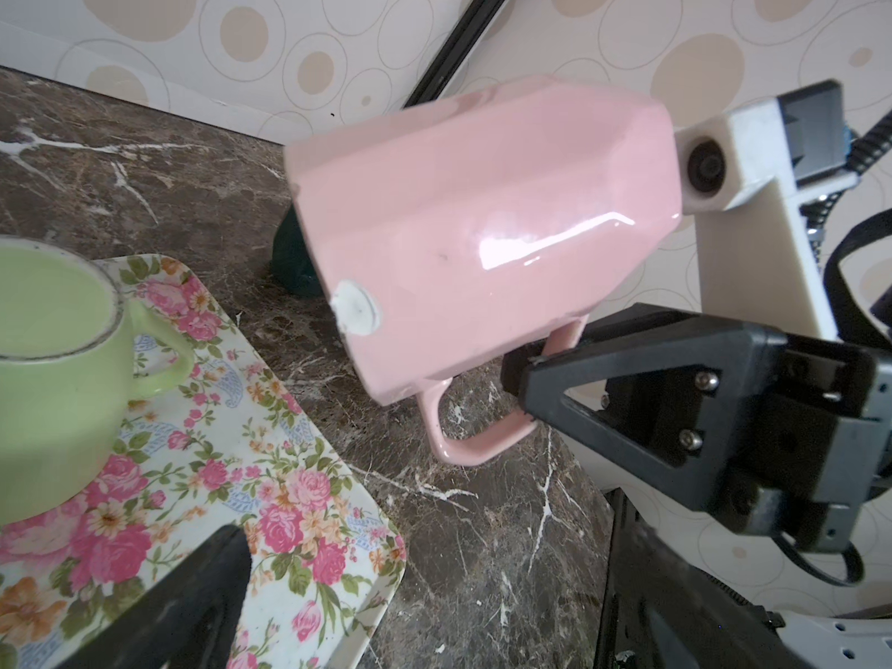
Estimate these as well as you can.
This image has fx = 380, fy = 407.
Vertical misalignment, gripper frame, to the light green mug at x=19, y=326: how much and which way? Give it in cm. Answer: Around 3.2 cm up, I think.
By how much, and which way, is the light green mug off to the side of the gripper? Give it in cm. Answer: Something like 14.2 cm left.
Advance the TCP 11 cm along its approach direction: would it remain short of the light green mug? (yes/no) Answer: No.
